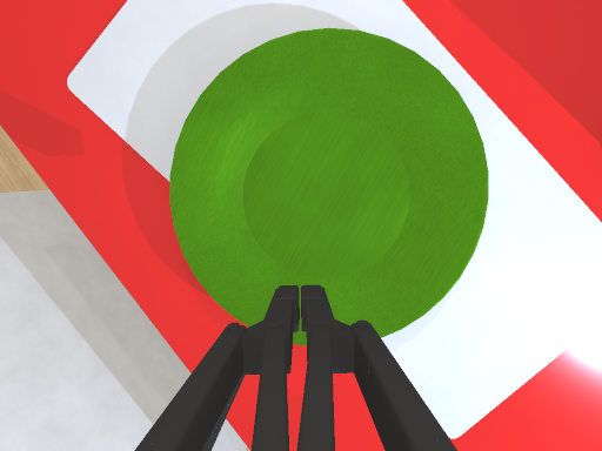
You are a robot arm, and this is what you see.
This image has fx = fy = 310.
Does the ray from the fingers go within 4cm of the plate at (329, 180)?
Nope.
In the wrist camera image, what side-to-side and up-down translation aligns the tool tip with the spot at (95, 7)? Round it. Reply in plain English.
To point right at the spot at (95, 7), I need to shift 15cm left and 18cm up.
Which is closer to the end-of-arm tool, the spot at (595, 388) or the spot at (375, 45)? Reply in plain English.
Between the spot at (375, 45) and the spot at (595, 388), the end-of-arm tool is nearest to the spot at (375, 45).
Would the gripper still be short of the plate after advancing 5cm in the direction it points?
Yep.
